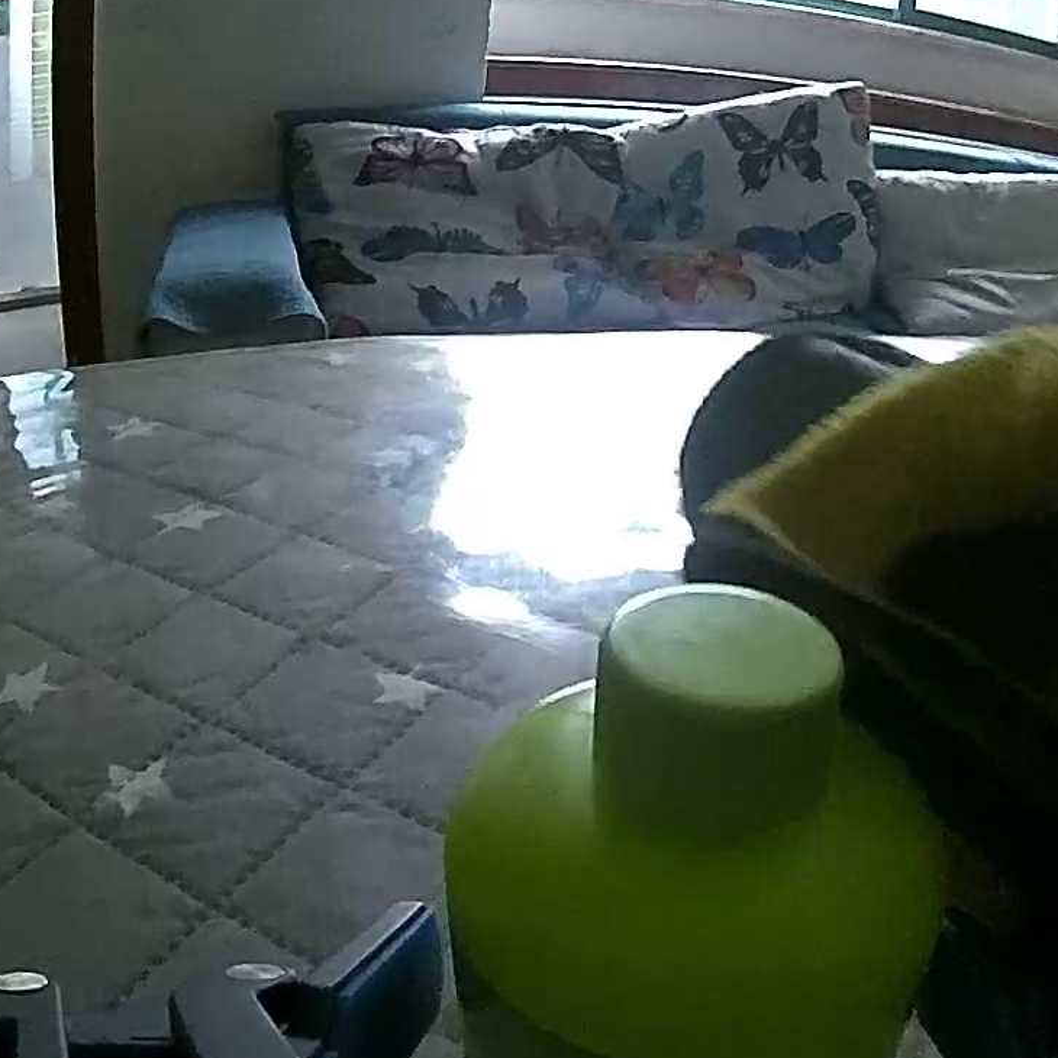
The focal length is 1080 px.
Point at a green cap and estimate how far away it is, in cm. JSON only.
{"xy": [718, 684], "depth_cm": 10.4}
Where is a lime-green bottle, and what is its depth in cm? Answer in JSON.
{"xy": [693, 874], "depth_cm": 10.5}
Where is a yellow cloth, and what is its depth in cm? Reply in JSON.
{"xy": [1032, 423], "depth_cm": 15.8}
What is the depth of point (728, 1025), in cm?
10.2
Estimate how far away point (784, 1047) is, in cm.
10.4
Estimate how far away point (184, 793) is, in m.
0.258
